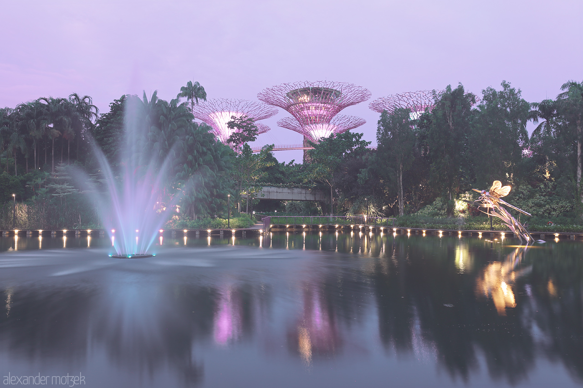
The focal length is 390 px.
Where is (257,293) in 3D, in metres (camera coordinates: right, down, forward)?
(-0.86, 2.51, 9.70)

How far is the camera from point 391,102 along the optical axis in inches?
2087

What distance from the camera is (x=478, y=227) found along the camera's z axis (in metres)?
31.3

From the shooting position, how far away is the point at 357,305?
8430mm

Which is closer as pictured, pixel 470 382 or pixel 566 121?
pixel 470 382

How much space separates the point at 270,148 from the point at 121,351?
43.2 meters

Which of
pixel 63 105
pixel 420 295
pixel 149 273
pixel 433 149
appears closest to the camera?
pixel 420 295

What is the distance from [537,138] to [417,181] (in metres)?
11.7

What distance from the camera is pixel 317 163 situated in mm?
50656

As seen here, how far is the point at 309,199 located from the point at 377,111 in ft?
52.2

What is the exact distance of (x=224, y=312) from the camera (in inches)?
311

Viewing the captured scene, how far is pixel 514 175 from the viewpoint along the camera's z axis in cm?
3369

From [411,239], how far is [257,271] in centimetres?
1683

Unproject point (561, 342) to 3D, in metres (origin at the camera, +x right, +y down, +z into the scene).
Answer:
(4.30, 2.37, 6.15)

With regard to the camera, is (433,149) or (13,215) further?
(433,149)

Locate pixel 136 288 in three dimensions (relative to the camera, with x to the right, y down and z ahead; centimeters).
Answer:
(-412, 253, 1030)

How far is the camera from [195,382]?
15.6 feet

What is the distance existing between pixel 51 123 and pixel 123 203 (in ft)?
70.5

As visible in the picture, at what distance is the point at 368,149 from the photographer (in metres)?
51.6

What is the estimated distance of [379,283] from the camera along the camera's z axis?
11.0 m

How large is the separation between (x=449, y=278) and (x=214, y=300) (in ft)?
23.6

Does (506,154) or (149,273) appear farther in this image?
(506,154)

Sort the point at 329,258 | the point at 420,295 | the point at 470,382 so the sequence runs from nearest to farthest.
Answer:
the point at 470,382 < the point at 420,295 < the point at 329,258
